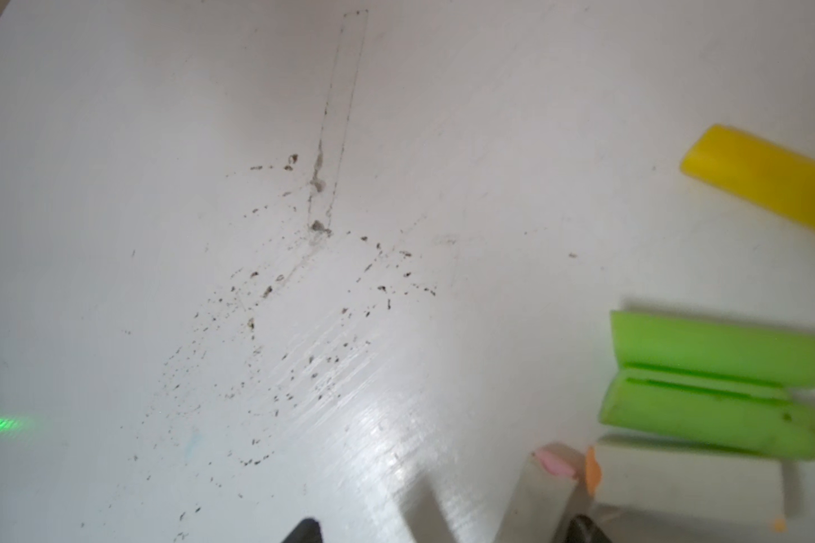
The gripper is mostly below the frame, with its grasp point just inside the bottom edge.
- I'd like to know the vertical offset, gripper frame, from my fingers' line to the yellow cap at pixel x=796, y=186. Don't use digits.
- up by seventy-five millimetres
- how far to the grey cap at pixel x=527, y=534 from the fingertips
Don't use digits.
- twenty-four millimetres
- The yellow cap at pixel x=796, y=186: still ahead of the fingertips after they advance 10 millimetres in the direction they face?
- yes
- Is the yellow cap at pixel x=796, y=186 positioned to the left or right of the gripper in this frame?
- right
